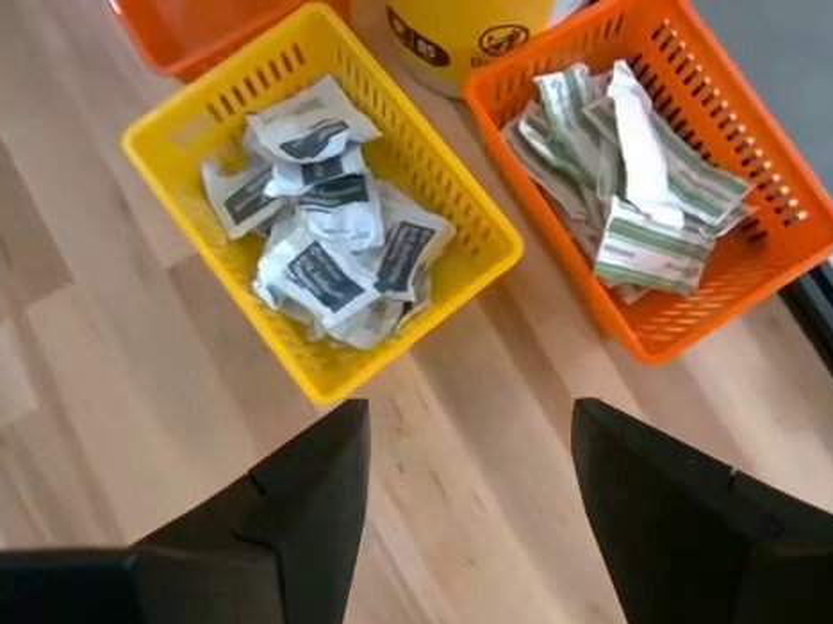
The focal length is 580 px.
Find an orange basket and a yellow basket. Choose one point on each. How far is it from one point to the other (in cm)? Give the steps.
Orange basket: at (650, 32), depth ≈ 28.5 cm
Yellow basket: at (189, 132), depth ≈ 27.2 cm
Offset in the image plane ≈ 22.9 cm
Depth offset = 28.5 - 27.2 = 1.3 cm
Distance = sqrt(offset in the image plane^2 + depth offset^2) = sqrt(22.9^2 + 1.3^2) = 22.9 cm
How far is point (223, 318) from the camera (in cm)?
30.1
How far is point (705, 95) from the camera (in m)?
0.28
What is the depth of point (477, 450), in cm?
29.4
